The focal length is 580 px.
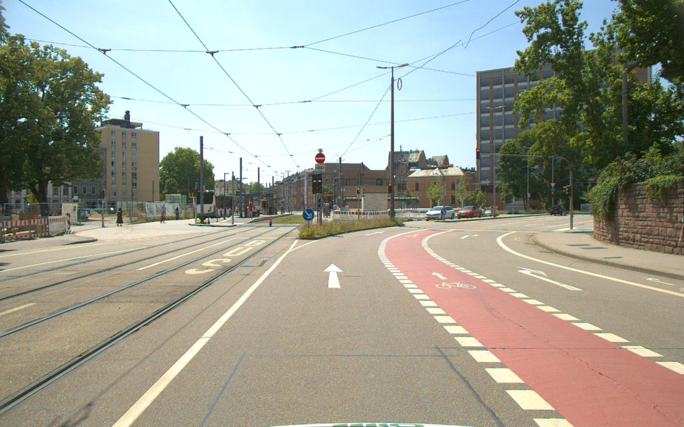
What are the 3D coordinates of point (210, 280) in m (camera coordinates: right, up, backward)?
(-3.03, -1.48, -12.66)

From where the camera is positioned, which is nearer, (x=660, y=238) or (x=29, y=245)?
(x=660, y=238)

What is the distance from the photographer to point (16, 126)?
212 ft

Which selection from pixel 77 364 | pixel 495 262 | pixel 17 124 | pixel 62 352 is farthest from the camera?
pixel 17 124

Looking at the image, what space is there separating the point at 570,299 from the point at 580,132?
33556 millimetres

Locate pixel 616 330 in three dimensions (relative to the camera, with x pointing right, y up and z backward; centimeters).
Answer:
(358, -153, -767)

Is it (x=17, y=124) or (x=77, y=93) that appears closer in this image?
(x=17, y=124)

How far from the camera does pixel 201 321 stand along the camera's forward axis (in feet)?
26.8

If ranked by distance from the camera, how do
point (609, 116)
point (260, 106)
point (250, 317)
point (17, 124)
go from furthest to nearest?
1. point (17, 124)
2. point (609, 116)
3. point (260, 106)
4. point (250, 317)

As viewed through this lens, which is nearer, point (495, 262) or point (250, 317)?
point (250, 317)

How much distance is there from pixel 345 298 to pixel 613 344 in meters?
4.70

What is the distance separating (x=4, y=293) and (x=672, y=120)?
3476 cm

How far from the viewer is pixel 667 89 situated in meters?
34.4

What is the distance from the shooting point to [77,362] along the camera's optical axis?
19.5ft

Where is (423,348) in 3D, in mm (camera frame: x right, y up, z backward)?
(869, -1510, -6561)

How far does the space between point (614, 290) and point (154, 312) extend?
8.88 m

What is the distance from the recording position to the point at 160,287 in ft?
37.8

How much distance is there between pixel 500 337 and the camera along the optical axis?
23.7ft

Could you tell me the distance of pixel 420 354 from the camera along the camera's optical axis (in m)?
6.23

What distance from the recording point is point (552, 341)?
6934 mm

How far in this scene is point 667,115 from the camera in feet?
113

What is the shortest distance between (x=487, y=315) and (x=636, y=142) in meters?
30.2

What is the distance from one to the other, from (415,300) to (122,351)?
5236 millimetres
